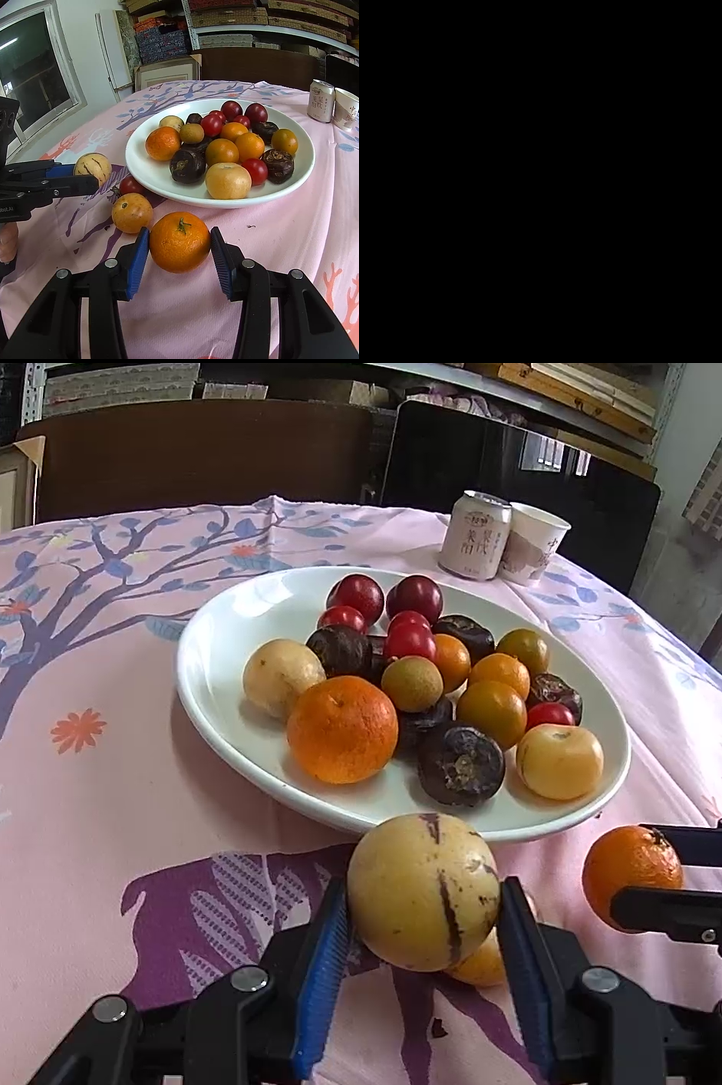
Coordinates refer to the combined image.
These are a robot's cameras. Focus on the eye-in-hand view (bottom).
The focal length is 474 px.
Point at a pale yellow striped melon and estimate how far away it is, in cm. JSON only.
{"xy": [423, 892], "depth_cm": 10.2}
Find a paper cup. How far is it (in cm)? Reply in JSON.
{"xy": [534, 542], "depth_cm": 46.1}
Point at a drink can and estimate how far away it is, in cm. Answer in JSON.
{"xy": [476, 535], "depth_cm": 44.0}
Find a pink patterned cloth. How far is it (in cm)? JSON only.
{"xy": [47, 884], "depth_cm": 14.0}
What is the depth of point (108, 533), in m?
0.378
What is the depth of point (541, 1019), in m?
0.070
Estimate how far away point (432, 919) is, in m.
0.101
